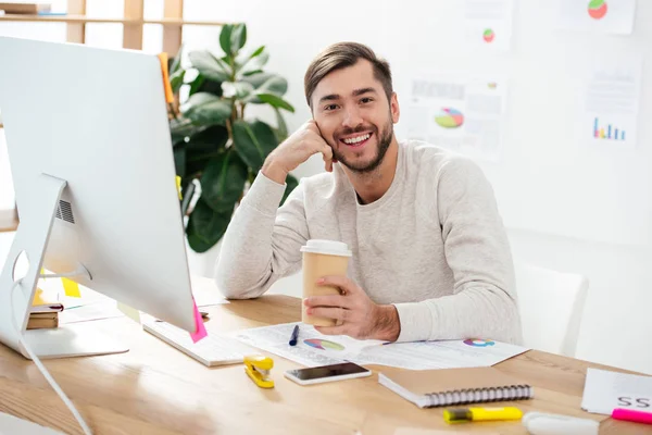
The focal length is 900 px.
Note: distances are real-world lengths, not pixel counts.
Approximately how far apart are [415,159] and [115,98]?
1048mm

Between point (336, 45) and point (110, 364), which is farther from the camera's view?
point (336, 45)

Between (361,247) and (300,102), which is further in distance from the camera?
(300,102)

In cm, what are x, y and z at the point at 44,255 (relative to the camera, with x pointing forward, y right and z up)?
(152, -47, -6)

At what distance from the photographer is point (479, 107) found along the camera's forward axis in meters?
3.48

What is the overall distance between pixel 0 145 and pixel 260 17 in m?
1.30

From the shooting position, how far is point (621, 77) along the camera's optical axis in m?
3.13

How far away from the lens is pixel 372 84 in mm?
2205

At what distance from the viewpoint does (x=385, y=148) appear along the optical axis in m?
2.19

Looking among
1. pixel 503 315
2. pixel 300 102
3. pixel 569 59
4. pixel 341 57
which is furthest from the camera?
pixel 300 102

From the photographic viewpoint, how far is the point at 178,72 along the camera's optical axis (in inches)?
153

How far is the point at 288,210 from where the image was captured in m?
2.30

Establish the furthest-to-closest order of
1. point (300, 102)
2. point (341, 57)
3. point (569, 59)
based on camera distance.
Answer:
point (300, 102), point (569, 59), point (341, 57)

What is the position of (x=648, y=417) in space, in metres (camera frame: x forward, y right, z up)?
(1.31, 0.47, -0.29)

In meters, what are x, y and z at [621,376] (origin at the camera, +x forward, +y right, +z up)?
(1.55, 0.51, -0.27)

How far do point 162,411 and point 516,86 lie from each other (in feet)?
7.86

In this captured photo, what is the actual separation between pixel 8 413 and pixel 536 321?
1.21 metres

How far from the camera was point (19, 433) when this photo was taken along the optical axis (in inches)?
55.0

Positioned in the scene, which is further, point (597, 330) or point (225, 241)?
point (597, 330)

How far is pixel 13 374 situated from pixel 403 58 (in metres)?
2.52

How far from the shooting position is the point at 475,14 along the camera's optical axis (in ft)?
11.3

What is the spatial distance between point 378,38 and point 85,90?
2531 millimetres

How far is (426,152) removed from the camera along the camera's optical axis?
2.21 m
